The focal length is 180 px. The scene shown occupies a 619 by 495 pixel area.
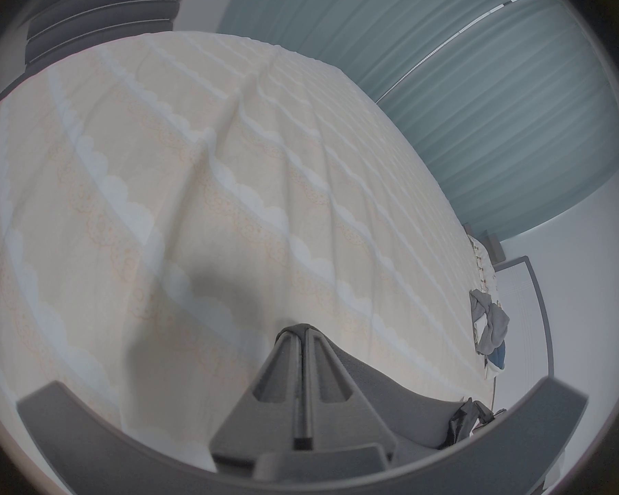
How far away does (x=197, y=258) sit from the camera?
91mm

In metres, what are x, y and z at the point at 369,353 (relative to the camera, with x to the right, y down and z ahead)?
(0.055, 0.097, 0.144)

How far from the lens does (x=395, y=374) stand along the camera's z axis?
15.4 cm

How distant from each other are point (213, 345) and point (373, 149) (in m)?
0.428

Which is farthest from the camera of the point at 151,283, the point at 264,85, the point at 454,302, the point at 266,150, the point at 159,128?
the point at 454,302

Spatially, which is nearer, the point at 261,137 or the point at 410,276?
the point at 261,137

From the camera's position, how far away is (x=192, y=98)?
124mm

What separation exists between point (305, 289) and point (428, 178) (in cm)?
90.1

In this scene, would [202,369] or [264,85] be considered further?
[264,85]

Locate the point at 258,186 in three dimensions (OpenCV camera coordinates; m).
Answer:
(-0.041, -0.049, 0.133)

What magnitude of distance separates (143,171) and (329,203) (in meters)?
0.161

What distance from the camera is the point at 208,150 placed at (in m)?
0.109

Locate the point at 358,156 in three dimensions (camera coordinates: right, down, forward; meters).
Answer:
(0.084, -0.153, 0.276)

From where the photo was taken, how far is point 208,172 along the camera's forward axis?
110mm

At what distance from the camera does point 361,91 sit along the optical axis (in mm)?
746

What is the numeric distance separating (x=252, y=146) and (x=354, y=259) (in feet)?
0.476

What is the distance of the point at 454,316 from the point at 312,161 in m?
0.443

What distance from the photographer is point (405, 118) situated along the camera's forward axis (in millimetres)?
1010

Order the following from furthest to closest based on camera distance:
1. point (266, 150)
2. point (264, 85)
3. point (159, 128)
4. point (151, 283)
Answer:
1. point (264, 85)
2. point (266, 150)
3. point (159, 128)
4. point (151, 283)

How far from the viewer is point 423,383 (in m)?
0.179

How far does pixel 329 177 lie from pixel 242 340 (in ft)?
0.590

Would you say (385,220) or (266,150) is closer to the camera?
(266,150)

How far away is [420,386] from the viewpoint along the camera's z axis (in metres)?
0.173
